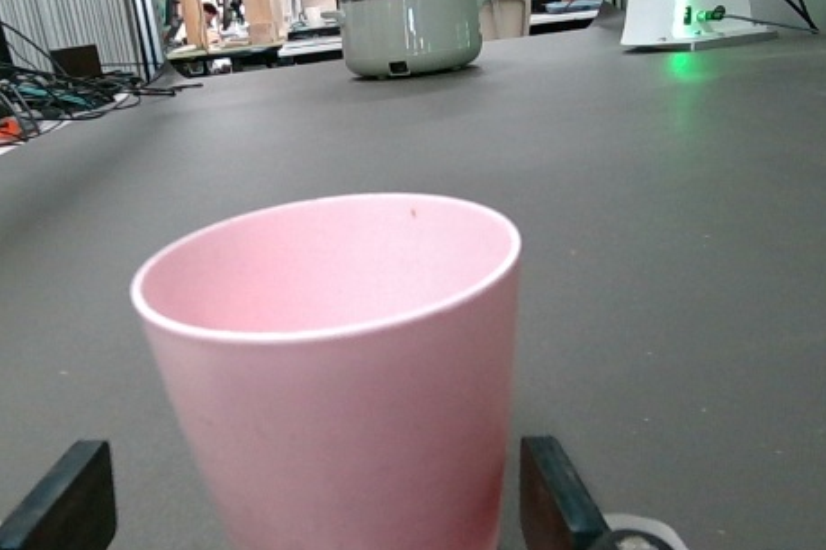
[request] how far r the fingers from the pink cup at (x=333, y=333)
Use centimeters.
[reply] 7.8
